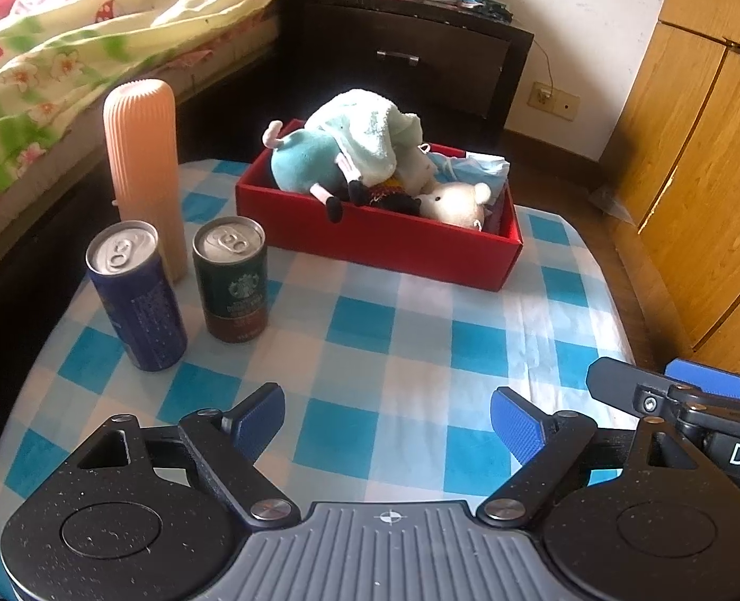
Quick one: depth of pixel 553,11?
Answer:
Roughly 85.6 centimeters.
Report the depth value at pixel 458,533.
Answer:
Its depth is about 5.4 centimeters.
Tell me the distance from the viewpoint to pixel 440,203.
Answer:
Maybe 38.2 centimeters.
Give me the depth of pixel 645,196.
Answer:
Depth: 85.2 centimeters.
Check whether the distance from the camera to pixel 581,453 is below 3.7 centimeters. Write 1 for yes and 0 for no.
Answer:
0
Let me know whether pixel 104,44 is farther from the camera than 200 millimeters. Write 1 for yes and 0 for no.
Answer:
1
